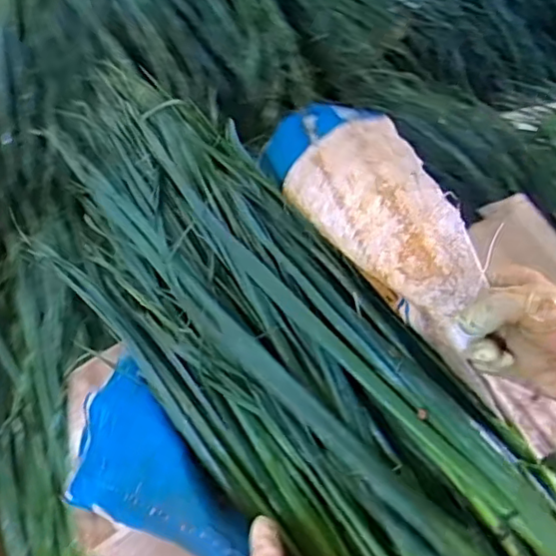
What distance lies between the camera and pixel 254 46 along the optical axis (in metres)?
1.112

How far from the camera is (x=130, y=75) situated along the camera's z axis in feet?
3.526

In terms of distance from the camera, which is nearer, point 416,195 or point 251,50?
point 416,195

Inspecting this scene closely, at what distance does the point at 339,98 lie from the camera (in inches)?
51.38

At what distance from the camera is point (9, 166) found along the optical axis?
1.089 m

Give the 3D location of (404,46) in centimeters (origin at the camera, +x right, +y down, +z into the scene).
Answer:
(29.1, -53.3, 135.1)

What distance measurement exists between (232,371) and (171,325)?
90 millimetres

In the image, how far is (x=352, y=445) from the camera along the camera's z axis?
0.450 metres

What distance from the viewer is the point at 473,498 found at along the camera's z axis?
1.467 feet

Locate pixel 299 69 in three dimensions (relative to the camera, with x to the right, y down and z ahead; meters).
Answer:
(0.043, -0.408, 1.136)

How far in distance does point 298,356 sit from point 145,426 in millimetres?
193

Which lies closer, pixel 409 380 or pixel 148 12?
pixel 409 380

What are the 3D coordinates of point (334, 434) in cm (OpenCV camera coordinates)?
(4.1, 11.5, 45.8)

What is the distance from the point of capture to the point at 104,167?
0.710 meters

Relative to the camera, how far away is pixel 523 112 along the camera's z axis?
121.4 centimetres

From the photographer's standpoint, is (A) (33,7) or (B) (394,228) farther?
(A) (33,7)

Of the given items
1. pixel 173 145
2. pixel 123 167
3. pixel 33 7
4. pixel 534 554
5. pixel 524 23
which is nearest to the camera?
pixel 534 554

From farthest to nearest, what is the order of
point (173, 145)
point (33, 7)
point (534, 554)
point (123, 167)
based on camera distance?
point (33, 7)
point (123, 167)
point (173, 145)
point (534, 554)

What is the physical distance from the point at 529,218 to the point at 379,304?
0.589 m

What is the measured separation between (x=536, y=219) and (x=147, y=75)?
727 mm

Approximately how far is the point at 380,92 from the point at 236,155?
70.1cm

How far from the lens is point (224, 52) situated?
1.123m

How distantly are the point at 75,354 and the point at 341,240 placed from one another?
0.472m
